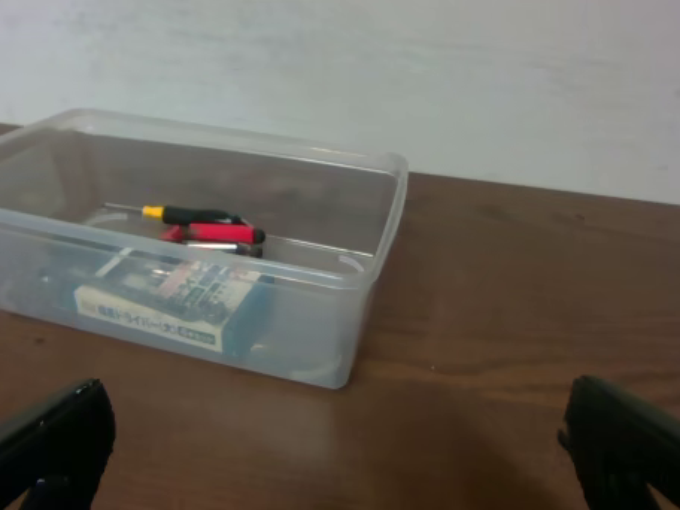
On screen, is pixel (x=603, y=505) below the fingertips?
yes
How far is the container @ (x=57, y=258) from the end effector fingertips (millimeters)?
268 mm
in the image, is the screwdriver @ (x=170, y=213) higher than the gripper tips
yes
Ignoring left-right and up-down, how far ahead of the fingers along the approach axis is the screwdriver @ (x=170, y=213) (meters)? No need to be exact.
0.34 m
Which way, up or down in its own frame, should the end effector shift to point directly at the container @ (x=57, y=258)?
down
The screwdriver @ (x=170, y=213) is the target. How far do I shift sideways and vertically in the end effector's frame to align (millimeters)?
148 mm left, 92 mm down
